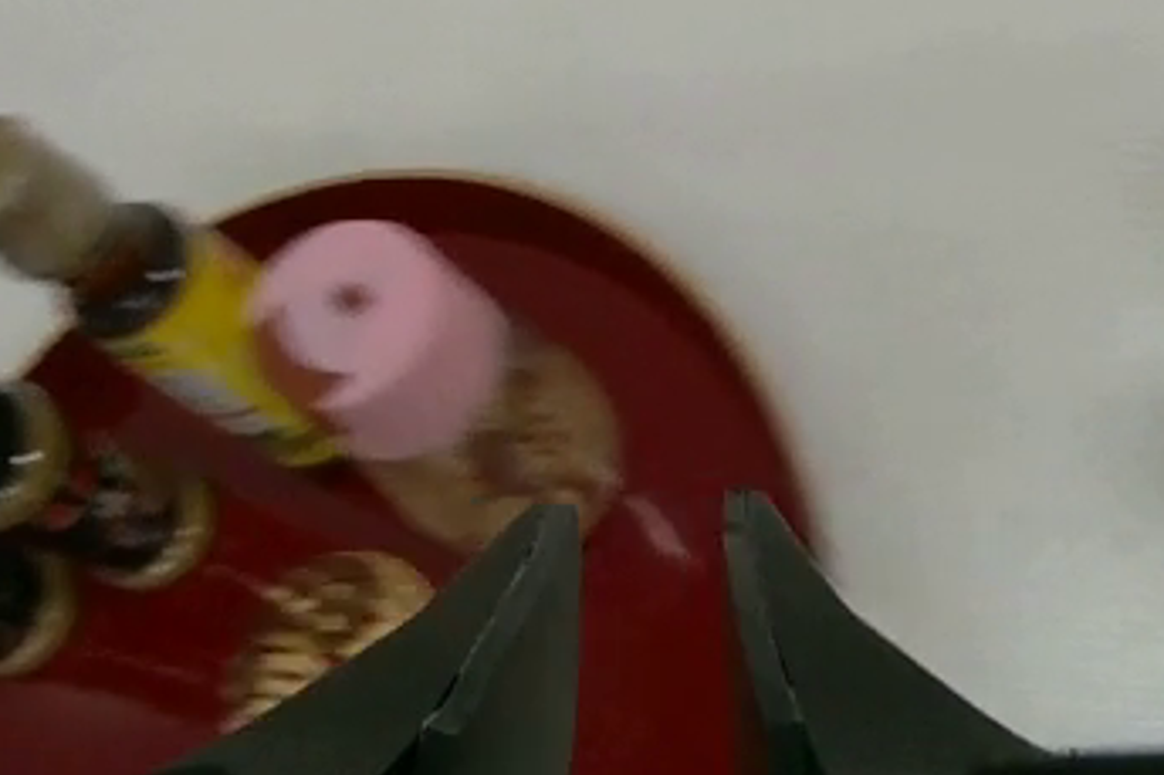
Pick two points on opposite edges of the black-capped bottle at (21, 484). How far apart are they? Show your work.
True size ≈ 3.5 cm
Edge pixels: (4, 530), (53, 404)
Apparent size = √((53 - 4)² + (530 - 404)²) = 135 px
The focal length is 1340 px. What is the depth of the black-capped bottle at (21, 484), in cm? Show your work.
Depth = focal length · true size / apparent size = 1340 · 3.5 / 135 = 34.7 cm
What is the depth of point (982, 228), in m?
0.379
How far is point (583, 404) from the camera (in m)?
0.358
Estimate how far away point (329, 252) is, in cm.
30.0
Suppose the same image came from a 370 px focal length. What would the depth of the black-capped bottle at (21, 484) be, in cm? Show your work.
Depth = focal length · true size / apparent size = 370 · 3.5 / 135 = 9.6 cm
